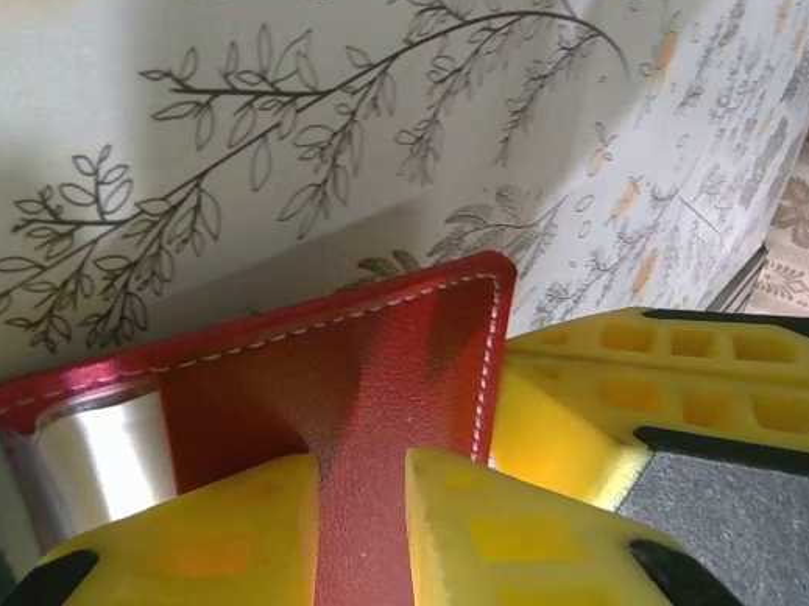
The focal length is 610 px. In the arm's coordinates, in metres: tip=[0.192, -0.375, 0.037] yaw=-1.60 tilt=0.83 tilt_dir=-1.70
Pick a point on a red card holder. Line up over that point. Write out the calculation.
Red card holder: pixel (354, 377)
Where the gripper would land: (345, 467)
Error right in the image ≈ 0.003 m
Error up in the image ≈ 0.016 m
Image right, in the arm's axes = (cos(yaw), sin(yaw)) = (cos(-1.60), sin(-1.60)) = (-0.029, -1.000)
Image up, in the arm's axes = (-sin(yaw), cos(yaw)) = (1.000, -0.029)
Move = error right × image right + error up × image up = 0.003 × (-0.029, -1.000) + 0.016 × (1.000, -0.029) = (0.016, -0.003) m
Goal = tip + move = (0.192, -0.375) + (0.016, -0.003) = (0.208, -0.378) m
Length of the move = √(0.016² + (-0.003)²) = 0.016 m
Lined up to begin with (within 0.02 m)? 0.016 < 0.02, so yes
